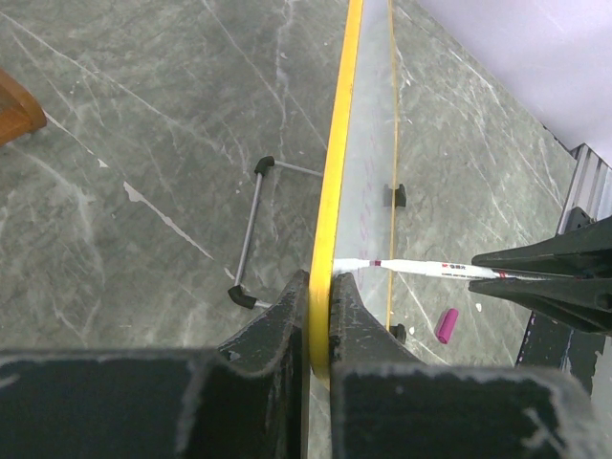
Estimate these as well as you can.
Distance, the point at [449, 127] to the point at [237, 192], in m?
0.352 m.

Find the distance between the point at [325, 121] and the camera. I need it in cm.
49.3 cm.

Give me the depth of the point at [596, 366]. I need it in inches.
19.8 in.

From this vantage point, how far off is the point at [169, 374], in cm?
3.4 cm.

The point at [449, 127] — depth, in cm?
58.9 cm.

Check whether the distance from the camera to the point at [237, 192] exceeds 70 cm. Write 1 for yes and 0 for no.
0

